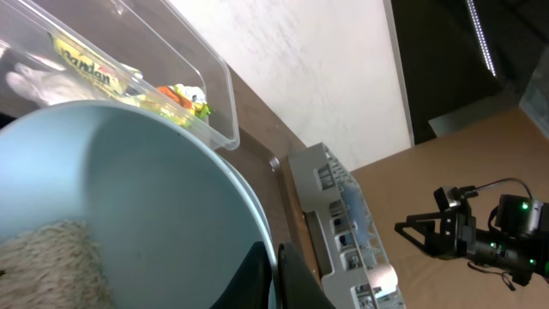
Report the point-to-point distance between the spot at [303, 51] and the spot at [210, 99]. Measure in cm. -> That's roughly 39.1 cm.
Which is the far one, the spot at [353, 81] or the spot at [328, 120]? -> The spot at [328, 120] sits farther back.
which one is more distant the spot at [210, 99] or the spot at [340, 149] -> The spot at [340, 149] is the more distant one.
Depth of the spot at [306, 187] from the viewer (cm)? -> It's about 70.8 cm away.
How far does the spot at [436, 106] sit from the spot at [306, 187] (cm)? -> roughly 68.5 cm
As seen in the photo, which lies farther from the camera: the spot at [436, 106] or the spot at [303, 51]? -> The spot at [436, 106] is deeper.
